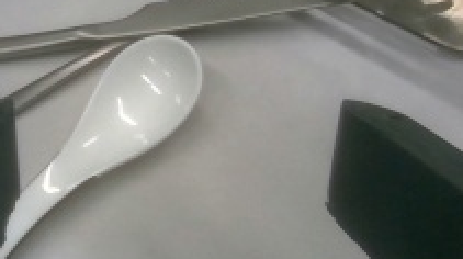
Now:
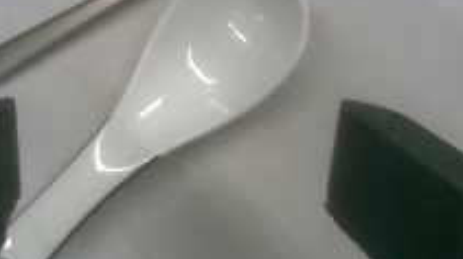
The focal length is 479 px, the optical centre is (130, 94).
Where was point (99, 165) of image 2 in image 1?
[48, 185]
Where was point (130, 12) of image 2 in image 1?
[81, 80]
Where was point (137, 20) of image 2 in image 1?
[86, 86]
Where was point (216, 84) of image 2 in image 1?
[138, 123]
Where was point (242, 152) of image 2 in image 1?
[162, 174]
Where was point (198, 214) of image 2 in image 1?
[127, 220]
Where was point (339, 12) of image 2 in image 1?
[237, 70]
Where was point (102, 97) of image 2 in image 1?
[57, 141]
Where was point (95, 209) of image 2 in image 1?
[49, 221]
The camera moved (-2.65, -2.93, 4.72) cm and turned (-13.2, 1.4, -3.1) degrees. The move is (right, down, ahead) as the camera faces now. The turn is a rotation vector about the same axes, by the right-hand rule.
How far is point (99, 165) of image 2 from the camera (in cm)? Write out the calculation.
Match in image 1: (48, 185)
Lens distortion: small
Without the rotation = (48, 185) rotated by (13.2, -1.4, 3.1) degrees = (35, 69)
Disparity in y = 69 - 165 = -96 px
Pixels from centre = 69 - 94 = -25 px
Depth = (focal length * move down - pixels from centre * move ahead) / disparity = (479 * (-2.93) - (-25) * 4.72) / (-96) = (-1403.47 - (-118)) / (-96) = -1285.47 / (-96) = 13.4 cm
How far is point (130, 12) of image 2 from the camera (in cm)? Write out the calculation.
Match in image 1: (81, 80)
Lens distortion: small
Without the rotation = (81, 80) rotated by (13.2, -1.4, 3.1) degrees = (71, -36)
Disparity in x = 71 - 130 = -59 px
Pixels from centre = 71 - 130 = -59 px
Depth = (focal length * move right - pixels from centre * move ahead) / disparity = (479 * (-2.65) - (-59) * 4.72) / (-59) = (-1269.35 - (-278.48)) / (-59) = -990.87 / (-59) = 16.8 cm
